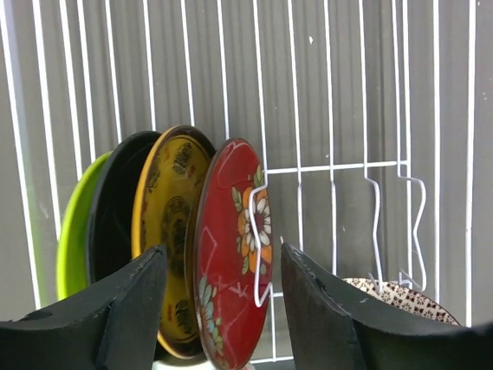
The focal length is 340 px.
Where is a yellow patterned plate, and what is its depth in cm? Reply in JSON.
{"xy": [178, 160], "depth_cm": 22.4}
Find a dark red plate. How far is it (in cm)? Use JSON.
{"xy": [230, 318], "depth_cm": 22.7}
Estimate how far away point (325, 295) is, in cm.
8.9
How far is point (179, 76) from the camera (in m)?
0.299
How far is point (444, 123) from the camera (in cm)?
32.6
